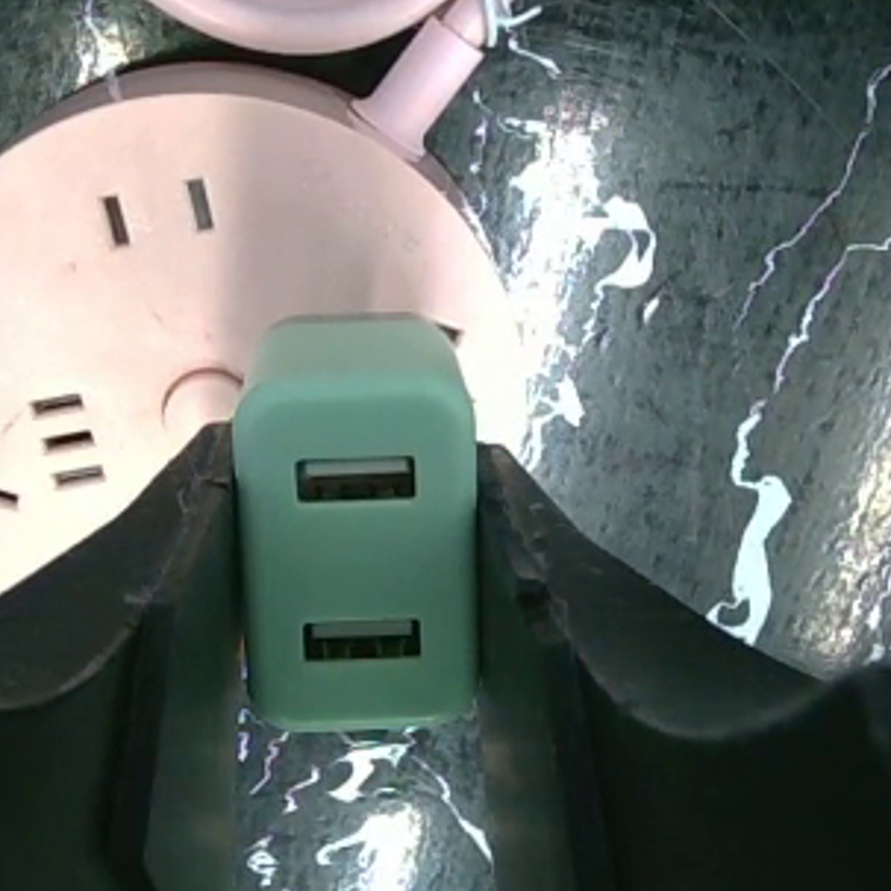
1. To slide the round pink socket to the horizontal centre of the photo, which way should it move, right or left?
right
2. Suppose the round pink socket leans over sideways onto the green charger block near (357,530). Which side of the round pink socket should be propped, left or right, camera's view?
right
